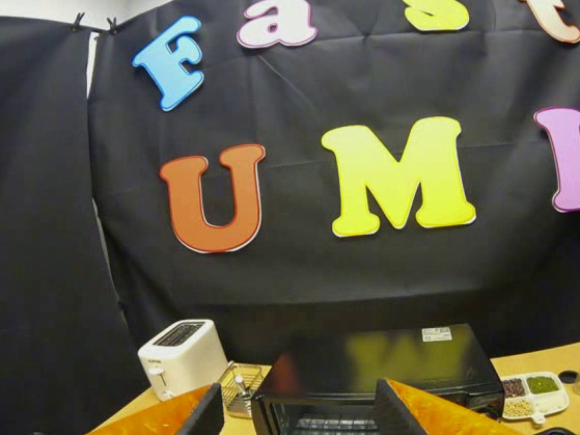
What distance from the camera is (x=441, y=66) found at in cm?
64.0

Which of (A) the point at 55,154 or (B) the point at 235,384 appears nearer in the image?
(B) the point at 235,384

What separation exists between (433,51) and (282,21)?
387 millimetres

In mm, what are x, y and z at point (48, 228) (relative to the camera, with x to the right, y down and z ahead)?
(-658, 17, 724)

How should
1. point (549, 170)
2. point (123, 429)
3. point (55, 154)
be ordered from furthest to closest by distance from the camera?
point (55, 154), point (549, 170), point (123, 429)

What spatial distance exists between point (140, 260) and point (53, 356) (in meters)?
0.420

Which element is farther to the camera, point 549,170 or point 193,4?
point 193,4

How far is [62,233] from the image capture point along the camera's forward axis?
2.487ft

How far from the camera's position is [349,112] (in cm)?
71.2

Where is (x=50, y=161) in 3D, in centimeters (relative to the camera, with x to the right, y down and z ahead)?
(-67.2, -19.6, 74.0)

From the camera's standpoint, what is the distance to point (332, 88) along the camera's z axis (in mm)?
716

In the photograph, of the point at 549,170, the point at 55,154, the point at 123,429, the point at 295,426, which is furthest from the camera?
the point at 55,154

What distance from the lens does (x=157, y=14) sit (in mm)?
817

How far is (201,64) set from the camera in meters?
0.792

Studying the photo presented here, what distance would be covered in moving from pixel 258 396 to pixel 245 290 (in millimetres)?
419

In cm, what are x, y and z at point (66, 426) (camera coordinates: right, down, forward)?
(-66.4, 66.0, 60.1)

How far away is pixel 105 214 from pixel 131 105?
14.82 inches

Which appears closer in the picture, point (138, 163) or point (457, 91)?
point (457, 91)

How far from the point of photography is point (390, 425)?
4.12 inches

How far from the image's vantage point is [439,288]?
2.130 feet

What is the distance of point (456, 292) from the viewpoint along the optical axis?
2.092ft

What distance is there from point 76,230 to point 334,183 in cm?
71.5

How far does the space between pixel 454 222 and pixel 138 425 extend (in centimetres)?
71.1
